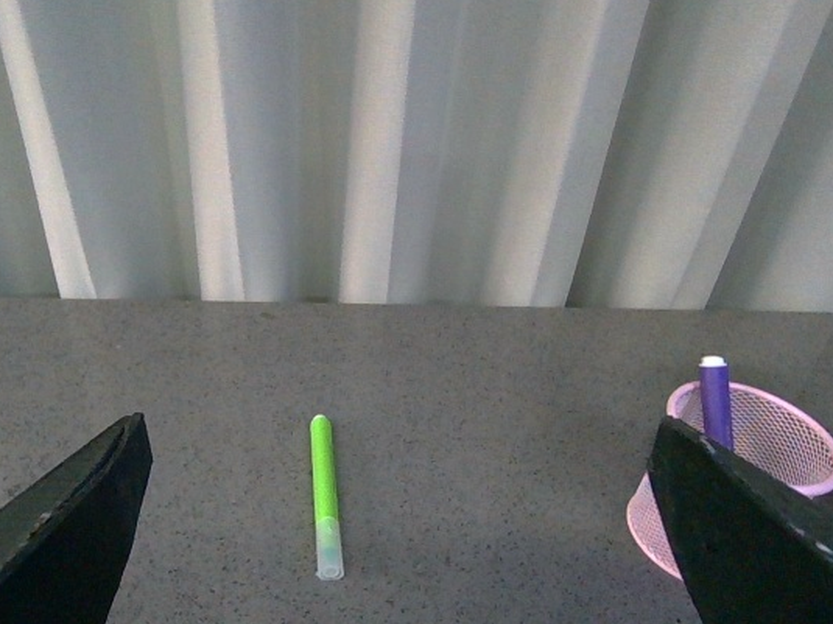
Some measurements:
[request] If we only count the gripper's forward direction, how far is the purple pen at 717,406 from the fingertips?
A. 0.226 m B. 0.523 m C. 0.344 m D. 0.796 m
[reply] A
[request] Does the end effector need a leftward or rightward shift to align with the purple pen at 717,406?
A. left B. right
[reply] B
